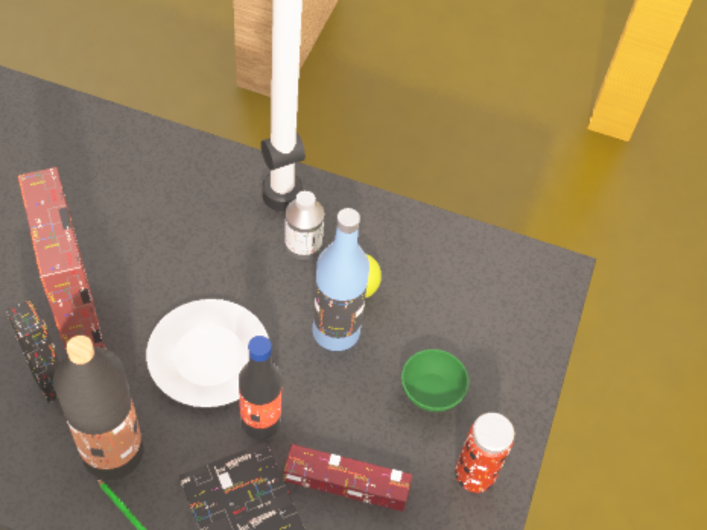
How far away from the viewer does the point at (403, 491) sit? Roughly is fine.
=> 5 feet.
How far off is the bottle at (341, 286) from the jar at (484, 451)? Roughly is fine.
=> 1 foot.
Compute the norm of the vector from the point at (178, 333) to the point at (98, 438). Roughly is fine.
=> 1 foot.
